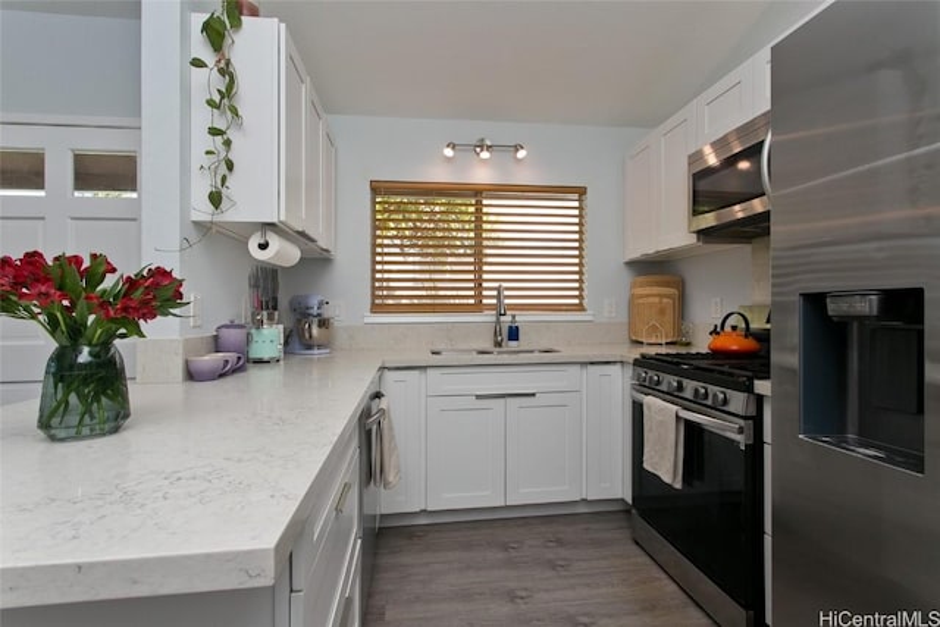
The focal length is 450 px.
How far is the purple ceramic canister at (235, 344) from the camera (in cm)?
176.1
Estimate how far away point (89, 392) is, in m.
0.80
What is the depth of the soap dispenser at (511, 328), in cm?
289.1
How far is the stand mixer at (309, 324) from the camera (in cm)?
250.8
